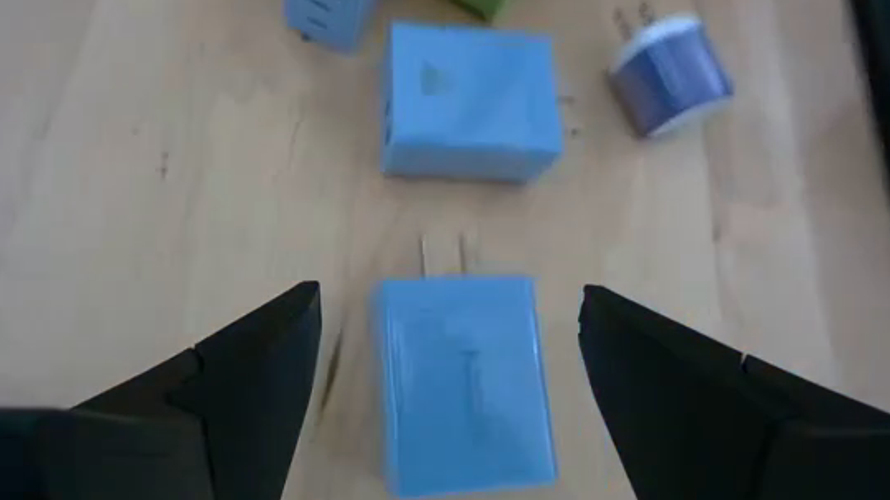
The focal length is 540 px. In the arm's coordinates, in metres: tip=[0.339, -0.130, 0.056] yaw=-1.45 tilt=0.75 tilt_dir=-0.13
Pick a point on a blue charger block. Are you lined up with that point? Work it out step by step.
Blue charger block: pixel (464, 388)
Where the gripper would land if it went straight down: (406, 333)
Offset right in the image: about 0.017 m
Offset up in the image: about -0.013 m
Image right, in the arm's axes = (cos(yaw), sin(yaw)) = (cos(-1.45), sin(-1.45)) = (0.121, -0.993)
Image up, in the arm's axes = (-sin(yaw), cos(yaw)) = (0.993, 0.121)
Move = offset right * image right + offset up * image up = 0.017 * (0.121, -0.993) + (-0.013) * (0.993, 0.121) = (-0.011, -0.018) m
Target = tip + move = (0.339, -0.130) + (-0.011, -0.018) = (0.328, -0.148) m
Length of the move = sqrt((-0.011)^2 + (-0.018)^2) = 0.021 m
Lined up (within 0.02 m)? 0.021 >= 0.02, so no
